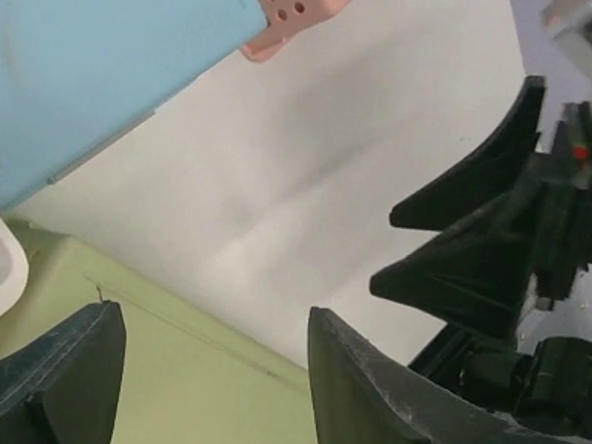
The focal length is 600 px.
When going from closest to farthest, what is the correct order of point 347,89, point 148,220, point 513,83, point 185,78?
point 185,78 → point 148,220 → point 347,89 → point 513,83

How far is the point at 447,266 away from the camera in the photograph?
313 mm

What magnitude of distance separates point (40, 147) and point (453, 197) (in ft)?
0.81

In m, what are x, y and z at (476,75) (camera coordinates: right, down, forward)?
(0.191, -0.155, 0.663)

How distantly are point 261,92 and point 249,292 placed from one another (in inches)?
5.77

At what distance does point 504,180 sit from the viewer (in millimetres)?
365

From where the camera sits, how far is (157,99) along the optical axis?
29.1 cm

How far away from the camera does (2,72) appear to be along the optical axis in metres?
0.24

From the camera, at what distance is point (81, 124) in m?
0.26

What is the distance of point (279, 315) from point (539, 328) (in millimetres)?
449

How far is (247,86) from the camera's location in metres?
0.43

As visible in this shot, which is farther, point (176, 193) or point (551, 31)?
point (176, 193)

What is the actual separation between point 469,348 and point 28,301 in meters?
0.48

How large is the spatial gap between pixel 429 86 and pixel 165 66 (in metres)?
0.36

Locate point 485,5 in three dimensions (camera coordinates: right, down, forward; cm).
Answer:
(20.5, -23.4, 67.9)

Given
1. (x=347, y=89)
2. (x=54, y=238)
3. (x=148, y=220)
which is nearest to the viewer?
(x=54, y=238)

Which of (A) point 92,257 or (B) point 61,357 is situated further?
(A) point 92,257

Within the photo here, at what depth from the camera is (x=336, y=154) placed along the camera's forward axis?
1.628 feet

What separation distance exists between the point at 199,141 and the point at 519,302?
0.22 meters

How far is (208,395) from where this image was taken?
1.010 feet

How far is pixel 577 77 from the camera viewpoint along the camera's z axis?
2.425 feet

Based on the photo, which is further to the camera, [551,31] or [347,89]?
[347,89]

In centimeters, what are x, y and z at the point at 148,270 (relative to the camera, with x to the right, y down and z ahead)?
(-9.4, 3.1, 37.3)
